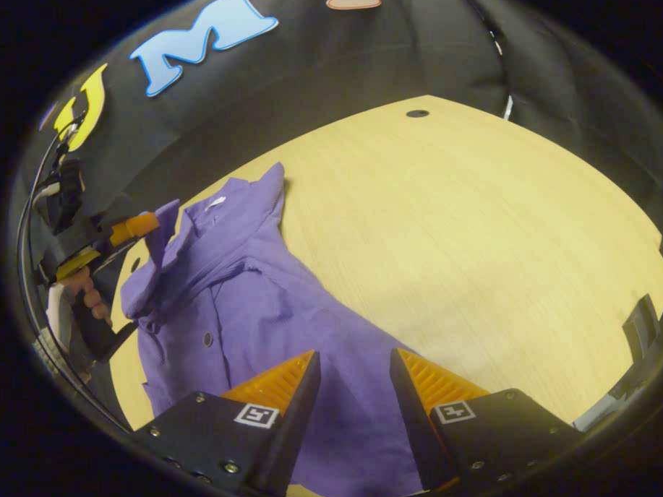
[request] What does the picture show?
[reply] A purple buttoned garment lies on a pale wooden table in front of a gripper with black and orange fingers.
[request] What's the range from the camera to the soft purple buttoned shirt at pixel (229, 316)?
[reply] 246 millimeters
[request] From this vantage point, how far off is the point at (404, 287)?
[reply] 202 millimeters
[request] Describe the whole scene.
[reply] A purple garment with a collar and buttons is spread on a pale wooden table, with black and orange gripper fingers over its near end. At the left, a hand holds another device with an orange tip near the garment. Dark material hangs behind the table, with large colourful letters on it.
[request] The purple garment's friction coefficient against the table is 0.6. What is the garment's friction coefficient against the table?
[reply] 0.6
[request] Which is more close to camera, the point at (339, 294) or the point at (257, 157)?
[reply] the point at (339, 294)
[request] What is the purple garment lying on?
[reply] A pale wooden table
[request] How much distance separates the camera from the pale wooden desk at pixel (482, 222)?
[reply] 210 millimeters
